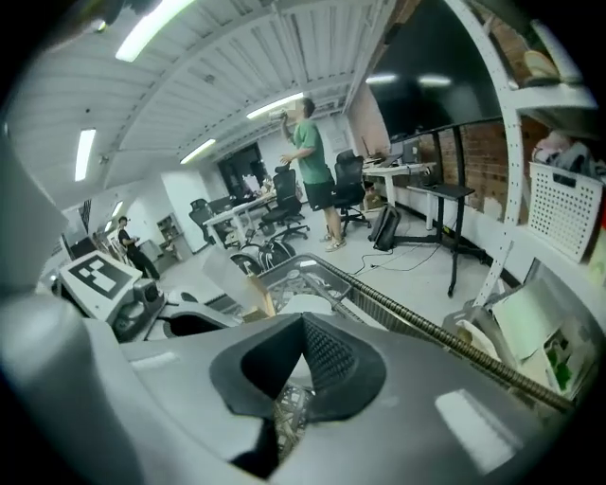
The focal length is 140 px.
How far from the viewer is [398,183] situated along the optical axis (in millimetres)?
2074

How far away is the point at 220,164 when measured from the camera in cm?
423.8

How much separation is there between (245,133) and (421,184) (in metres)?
4.19

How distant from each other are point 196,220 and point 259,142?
328.4 centimetres

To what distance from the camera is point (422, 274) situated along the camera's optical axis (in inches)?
36.70

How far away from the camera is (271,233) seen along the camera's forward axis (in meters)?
2.89

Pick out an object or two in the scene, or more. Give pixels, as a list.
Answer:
- lid [305,304]

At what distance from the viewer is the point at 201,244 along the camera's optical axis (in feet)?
11.68

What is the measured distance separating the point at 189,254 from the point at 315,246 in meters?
3.54

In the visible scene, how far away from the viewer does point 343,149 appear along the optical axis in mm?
3903

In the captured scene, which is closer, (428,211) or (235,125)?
(428,211)

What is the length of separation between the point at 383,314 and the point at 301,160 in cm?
139.6

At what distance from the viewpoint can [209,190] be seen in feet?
13.30

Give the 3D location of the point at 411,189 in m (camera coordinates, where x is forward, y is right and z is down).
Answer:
(1.740, 1.607, -0.782)

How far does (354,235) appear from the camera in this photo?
184.9 cm

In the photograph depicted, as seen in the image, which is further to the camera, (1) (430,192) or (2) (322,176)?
(2) (322,176)

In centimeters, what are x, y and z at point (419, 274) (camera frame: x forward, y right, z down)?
(94.2, 94.0, 25.3)
